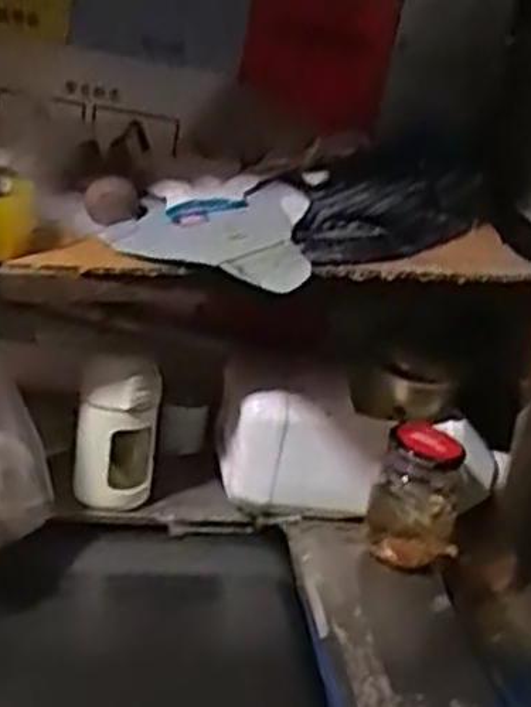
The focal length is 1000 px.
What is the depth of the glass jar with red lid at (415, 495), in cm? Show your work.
Edge pixels: (422, 421), (407, 570)
True span ≈ 14.2 cm
Span in the image = sqrt((422 - 407)^2 + (570 - 421)^2) = 150 px
Distance = focal length * true span / span in the image = 1000 * 14.2 / 150 = 94.7 cm
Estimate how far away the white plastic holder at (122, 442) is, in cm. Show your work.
Edge pixels: (126, 355), (110, 511)
True span ≈ 15.1 cm
Span in the image = sqrt((126 - 110)^2 + (511 - 355)^2) = 157 px
Distance = focal length * true span / span in the image = 1000 * 15.1 / 157 = 96.2 cm
